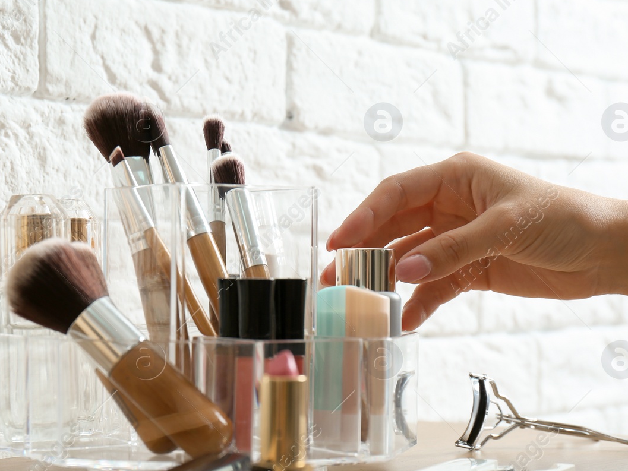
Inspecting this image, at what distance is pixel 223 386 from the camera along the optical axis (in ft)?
1.33

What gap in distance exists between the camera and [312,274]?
1.69ft

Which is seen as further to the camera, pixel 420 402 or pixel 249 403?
pixel 420 402

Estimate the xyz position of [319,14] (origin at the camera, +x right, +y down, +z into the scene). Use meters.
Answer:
(0.01, -0.21, 0.78)

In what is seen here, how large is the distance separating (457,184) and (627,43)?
1.55 feet

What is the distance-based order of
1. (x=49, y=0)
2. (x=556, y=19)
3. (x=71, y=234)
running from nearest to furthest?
(x=71, y=234)
(x=49, y=0)
(x=556, y=19)

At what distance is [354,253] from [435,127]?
0.40 metres

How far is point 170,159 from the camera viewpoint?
1.65 feet

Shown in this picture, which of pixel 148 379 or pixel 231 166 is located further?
pixel 231 166

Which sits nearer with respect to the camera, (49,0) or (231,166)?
(231,166)

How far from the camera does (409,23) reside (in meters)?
0.85

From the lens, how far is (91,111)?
1.65ft

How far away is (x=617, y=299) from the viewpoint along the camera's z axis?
1.04 m

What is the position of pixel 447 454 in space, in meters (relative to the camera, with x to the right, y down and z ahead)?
(0.09, 0.14, 0.55)

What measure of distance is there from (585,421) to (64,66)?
0.71 meters

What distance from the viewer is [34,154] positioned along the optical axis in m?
0.62

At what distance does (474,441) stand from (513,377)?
38 centimetres

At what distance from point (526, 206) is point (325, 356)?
23 centimetres

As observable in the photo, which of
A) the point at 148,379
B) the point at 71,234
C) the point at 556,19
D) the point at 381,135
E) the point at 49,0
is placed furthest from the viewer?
the point at 556,19

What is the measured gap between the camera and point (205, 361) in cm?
41

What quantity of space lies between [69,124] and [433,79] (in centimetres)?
40

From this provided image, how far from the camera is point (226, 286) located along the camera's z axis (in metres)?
0.43

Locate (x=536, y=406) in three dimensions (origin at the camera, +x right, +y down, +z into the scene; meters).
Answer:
(0.25, 0.19, 0.95)
